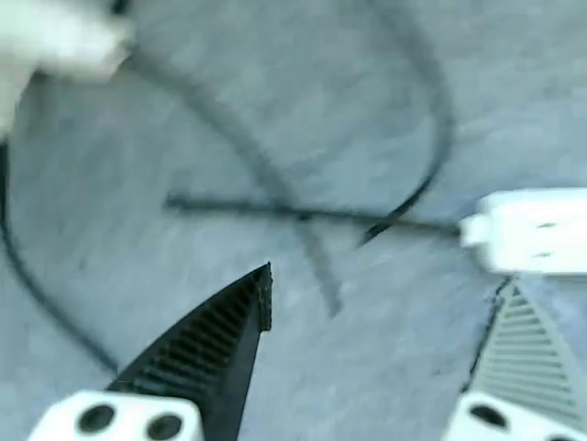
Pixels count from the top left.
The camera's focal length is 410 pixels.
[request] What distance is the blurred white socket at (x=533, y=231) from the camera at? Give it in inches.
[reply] 6.0 in
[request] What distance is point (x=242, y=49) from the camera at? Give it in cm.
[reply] 16.0 cm
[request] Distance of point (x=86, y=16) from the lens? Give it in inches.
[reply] 5.8 in
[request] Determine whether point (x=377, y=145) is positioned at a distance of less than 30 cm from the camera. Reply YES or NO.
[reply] YES
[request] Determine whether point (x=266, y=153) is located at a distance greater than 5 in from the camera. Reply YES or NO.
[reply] YES
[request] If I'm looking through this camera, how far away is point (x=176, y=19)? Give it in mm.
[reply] 159 mm
